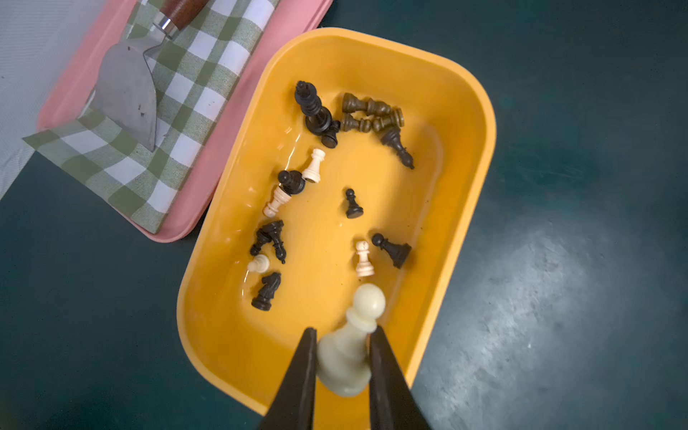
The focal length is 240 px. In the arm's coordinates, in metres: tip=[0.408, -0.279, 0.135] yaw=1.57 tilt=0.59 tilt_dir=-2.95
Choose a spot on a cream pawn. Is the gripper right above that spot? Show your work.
Cream pawn: at (344, 357)
Going straight down, the gripper lands at: (341, 345)
Error right in the picture ≈ 0.003 m
Error up in the picture ≈ 0.000 m
Picture right, in the arm's axes = (cos(yaw), sin(yaw)) = (cos(1.57), sin(1.57)) = (0.001, 1.000)
Picture up, in the arm's axes = (-sin(yaw), cos(yaw)) = (-1.000, 0.001)
Move = error right × picture right + error up × picture up = 0.003 × (0.001, 1.000) + 0.000 × (-1.000, 0.001) = (0.000, 0.003) m
Goal = tip + move = (0.408, -0.279) + (0.000, 0.003) = (0.408, -0.276) m
Distance to move = √(0.000² + 0.003²) = 0.003 m
Lined up (within 0.02 m)? 0.003 < 0.02, so yes
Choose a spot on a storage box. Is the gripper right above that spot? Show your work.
Storage box: at (480, 112)
Going straight down, the gripper lands at: (341, 345)
Error right in the picture ≈ 0.083 m
Error up in the picture ≈ 0.114 m
Picture right, in the arm's axes = (cos(yaw), sin(yaw)) = (cos(1.57), sin(1.57)) = (0.001, 1.000)
Picture up, in the arm's axes = (-sin(yaw), cos(yaw)) = (-1.000, 0.001)
Move = error right × picture right + error up × picture up = 0.083 × (0.001, 1.000) + 0.114 × (-1.000, 0.001) = (-0.114, 0.083) m
Goal = tip + move = (0.408, -0.279) + (-0.114, 0.083) = (0.294, -0.196) m
Distance to move = √((-0.114)² + 0.083²) = 0.141 m
Lined up (within 0.02 m)? 0.141 ≥ 0.02, so no
